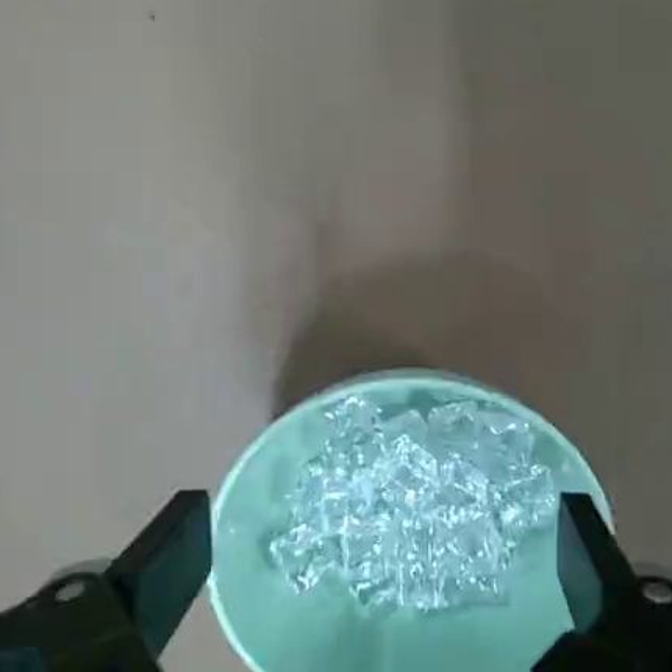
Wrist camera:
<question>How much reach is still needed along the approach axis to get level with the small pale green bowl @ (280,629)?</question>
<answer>5.7 centimetres</answer>
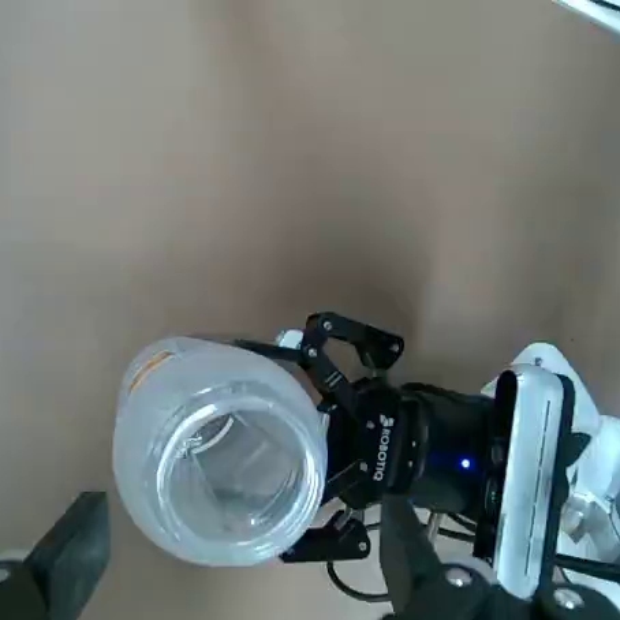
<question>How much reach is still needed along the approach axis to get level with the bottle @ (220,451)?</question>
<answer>9.6 centimetres</answer>
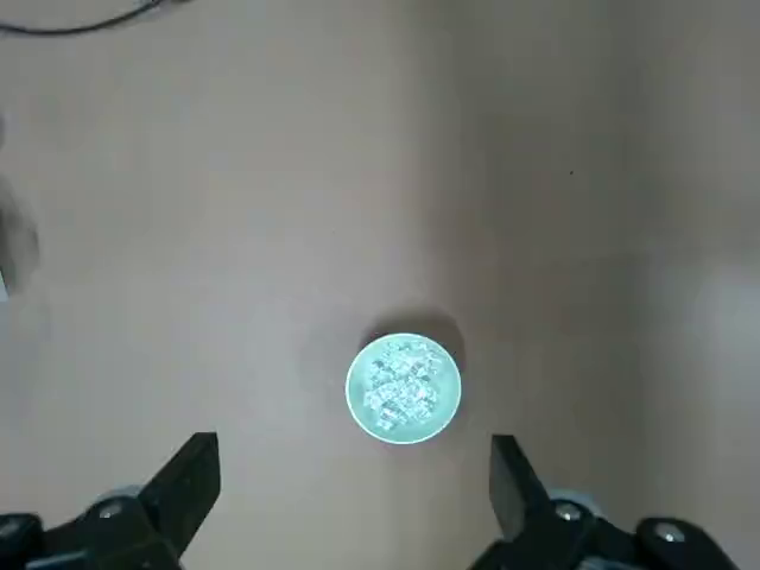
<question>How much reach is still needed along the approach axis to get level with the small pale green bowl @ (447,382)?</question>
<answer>39.7 centimetres</answer>
